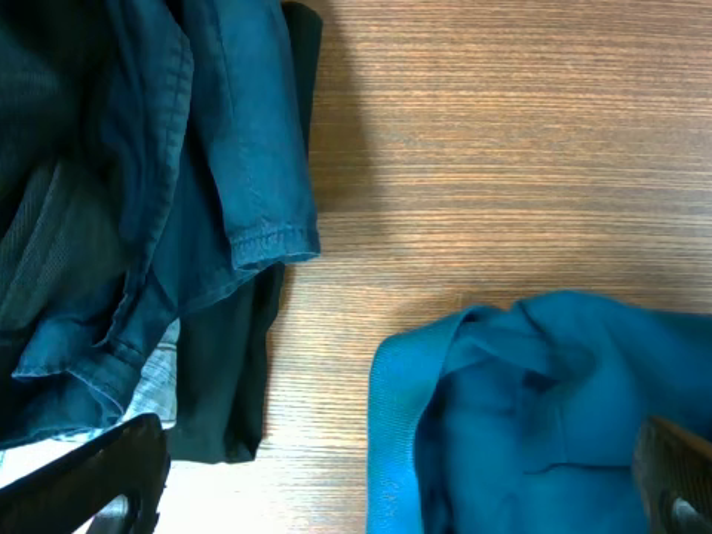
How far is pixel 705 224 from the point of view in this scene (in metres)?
0.26

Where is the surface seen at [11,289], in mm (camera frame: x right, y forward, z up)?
(-108, 162, -7)

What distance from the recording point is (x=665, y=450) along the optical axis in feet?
0.26

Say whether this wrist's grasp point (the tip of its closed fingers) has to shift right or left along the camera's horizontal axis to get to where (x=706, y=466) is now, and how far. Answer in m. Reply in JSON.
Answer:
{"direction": "right", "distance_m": 0.045}

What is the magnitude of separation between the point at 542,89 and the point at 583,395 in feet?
0.55

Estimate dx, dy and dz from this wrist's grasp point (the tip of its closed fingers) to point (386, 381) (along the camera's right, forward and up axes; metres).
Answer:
(0.008, 0.156, -0.026)

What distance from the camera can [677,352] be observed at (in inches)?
9.18

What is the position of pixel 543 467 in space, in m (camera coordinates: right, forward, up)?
(0.098, 0.242, -0.105)

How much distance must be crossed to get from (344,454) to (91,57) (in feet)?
0.75

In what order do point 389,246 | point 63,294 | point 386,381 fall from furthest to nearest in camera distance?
point 389,246 > point 386,381 > point 63,294

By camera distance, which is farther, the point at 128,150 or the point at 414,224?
the point at 414,224

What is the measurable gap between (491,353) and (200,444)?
161 mm

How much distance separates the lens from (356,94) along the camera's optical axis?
268mm

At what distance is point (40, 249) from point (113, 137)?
0.162 ft

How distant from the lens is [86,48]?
169 mm

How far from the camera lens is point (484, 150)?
264mm

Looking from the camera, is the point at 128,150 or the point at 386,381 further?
the point at 386,381

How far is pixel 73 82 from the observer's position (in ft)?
0.53

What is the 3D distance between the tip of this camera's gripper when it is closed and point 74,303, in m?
0.14

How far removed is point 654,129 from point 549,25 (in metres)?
0.08

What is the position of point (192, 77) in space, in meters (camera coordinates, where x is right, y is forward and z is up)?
(-0.062, 0.192, 0.073)

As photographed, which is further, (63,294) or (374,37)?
(374,37)

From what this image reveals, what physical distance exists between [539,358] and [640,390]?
5.3 cm

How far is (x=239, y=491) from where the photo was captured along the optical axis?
0.29 metres

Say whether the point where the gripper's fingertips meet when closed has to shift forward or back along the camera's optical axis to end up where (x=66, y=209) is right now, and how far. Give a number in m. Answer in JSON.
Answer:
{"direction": "forward", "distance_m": 0.067}

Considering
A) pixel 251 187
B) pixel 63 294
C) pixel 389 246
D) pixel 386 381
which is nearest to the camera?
pixel 63 294

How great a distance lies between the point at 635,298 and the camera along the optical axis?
0.859ft
